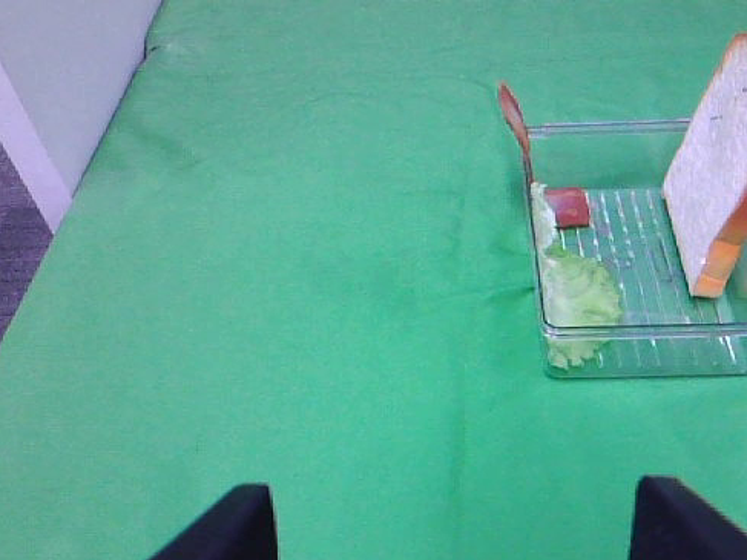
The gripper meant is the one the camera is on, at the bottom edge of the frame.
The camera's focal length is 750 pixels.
Straight-line range from the fingertips to the bread at (723, 180): 0.38 m.
